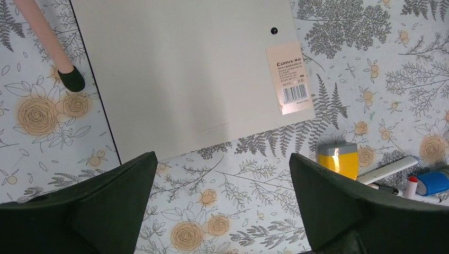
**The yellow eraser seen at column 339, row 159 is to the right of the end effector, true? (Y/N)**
Y

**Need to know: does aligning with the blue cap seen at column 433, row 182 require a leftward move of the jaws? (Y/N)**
N

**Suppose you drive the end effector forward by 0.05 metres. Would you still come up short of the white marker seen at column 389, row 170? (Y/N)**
Y

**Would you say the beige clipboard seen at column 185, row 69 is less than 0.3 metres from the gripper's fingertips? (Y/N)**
Y

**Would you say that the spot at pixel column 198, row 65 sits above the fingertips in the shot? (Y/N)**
Y

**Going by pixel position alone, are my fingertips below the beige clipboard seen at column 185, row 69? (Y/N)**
Y

